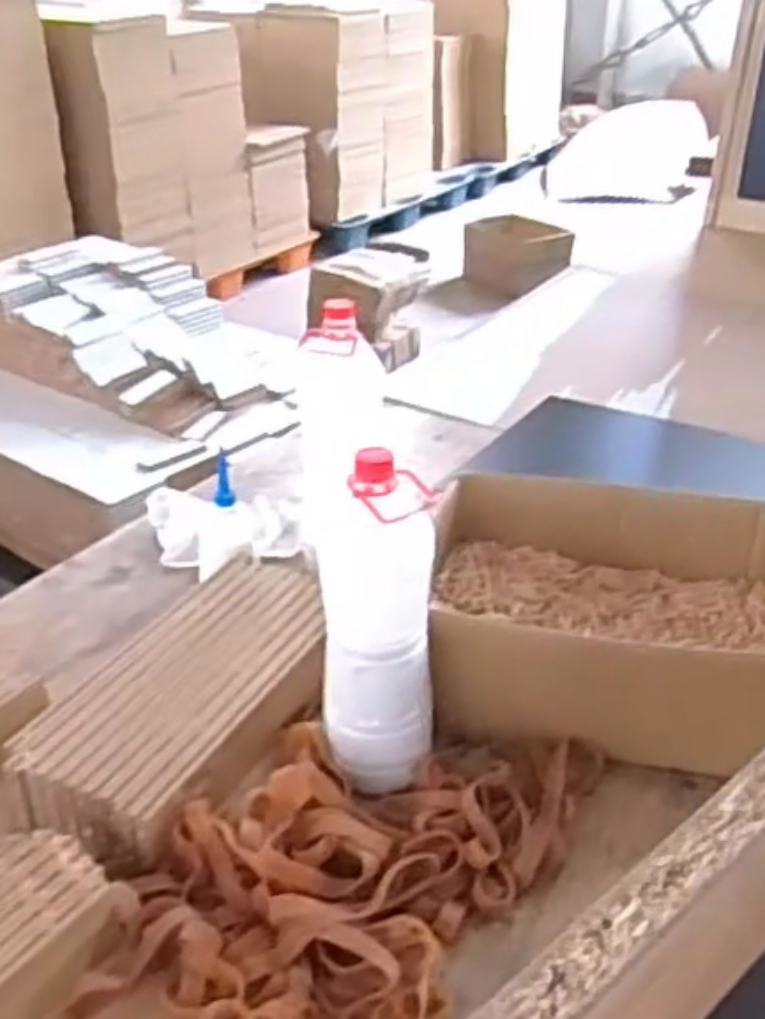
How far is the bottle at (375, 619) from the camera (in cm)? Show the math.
Opposite edges: (375, 446), (375, 792)
Physical span ~ 27.4 cm
Span in pixels = 792 - 446 = 346 px
Focal length ~ 1080 px
Distance from the camera = focal length * physical span / span in pixels = 1080 * 27.4 / 346 = 85.5 cm
